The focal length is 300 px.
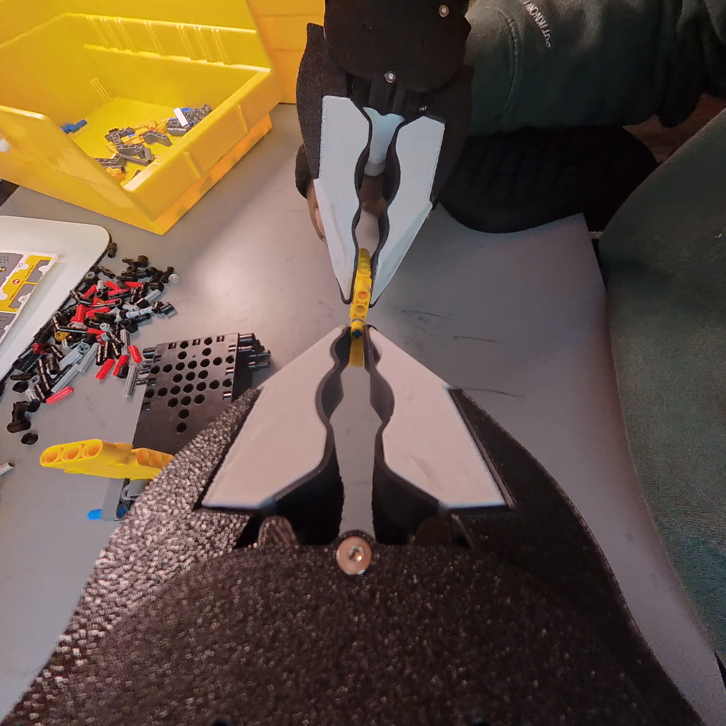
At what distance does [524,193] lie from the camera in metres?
0.239

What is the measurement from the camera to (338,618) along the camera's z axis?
0.147 ft

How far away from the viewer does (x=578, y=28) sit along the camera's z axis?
0.218 metres

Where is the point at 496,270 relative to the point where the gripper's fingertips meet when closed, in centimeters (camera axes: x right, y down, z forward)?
(10.2, -5.6, 8.1)

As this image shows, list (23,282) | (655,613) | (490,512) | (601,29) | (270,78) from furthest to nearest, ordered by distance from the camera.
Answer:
(270,78) > (23,282) > (601,29) > (655,613) > (490,512)

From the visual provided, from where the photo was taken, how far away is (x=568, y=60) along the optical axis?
0.225 metres

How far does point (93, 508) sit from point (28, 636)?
0.060 metres

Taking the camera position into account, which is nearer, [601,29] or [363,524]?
[363,524]

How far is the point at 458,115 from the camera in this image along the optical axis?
162 millimetres

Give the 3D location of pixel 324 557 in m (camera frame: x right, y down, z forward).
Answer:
(-0.007, 0.033, 0.052)

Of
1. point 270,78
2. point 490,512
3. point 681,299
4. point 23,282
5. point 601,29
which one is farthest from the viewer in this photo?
point 270,78

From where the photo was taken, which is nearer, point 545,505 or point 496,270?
point 545,505

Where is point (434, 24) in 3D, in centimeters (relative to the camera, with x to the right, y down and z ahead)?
(3.6, -17.1, 15.3)

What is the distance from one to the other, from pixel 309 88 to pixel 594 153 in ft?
0.793

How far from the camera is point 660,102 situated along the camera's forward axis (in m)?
0.256

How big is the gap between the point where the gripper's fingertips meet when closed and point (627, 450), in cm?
16.1

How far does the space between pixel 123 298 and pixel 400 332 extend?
23.1 centimetres

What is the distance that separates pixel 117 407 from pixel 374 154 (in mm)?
240

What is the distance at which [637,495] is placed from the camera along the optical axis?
0.159m

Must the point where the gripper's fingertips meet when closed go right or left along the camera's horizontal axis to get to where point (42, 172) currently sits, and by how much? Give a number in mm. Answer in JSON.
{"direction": "left", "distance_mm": 289}

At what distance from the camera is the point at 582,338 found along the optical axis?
0.202 meters

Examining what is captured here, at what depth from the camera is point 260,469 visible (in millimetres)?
71

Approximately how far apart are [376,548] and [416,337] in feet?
0.563

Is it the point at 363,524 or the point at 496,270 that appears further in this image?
the point at 496,270

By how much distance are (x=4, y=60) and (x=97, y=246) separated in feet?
0.845

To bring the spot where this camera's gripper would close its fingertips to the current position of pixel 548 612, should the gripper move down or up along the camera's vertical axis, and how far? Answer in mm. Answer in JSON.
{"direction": "down", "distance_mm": 52}

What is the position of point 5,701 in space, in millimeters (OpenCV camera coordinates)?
(-169, 160, 144)
